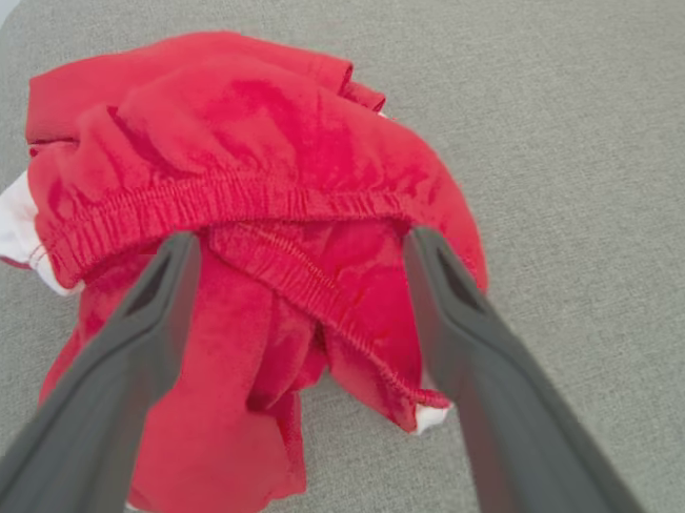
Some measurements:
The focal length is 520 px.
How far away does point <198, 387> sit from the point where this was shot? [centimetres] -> The z-distance from the camera to point <198, 387> is 13.8 centimetres.
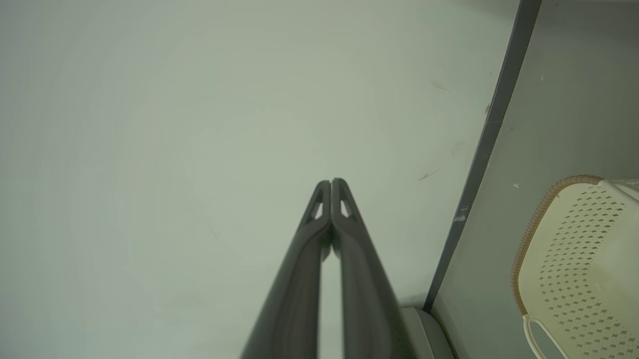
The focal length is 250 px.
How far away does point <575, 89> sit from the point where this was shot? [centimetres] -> The z-distance from the camera to point <575, 89> is 40.8 centimetres.
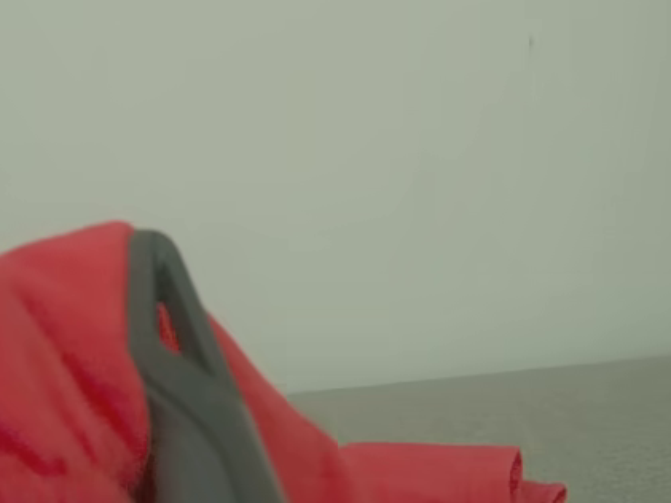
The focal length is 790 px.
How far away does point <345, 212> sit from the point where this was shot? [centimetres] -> The z-distance from the camera to point <345, 212> is 63.7 centimetres.
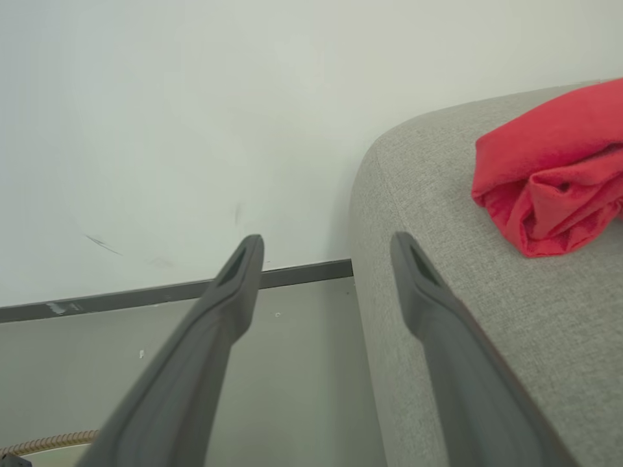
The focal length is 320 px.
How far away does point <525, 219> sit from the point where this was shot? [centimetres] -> The z-distance from the camera to point <525, 219> is 16.3 centimetres.
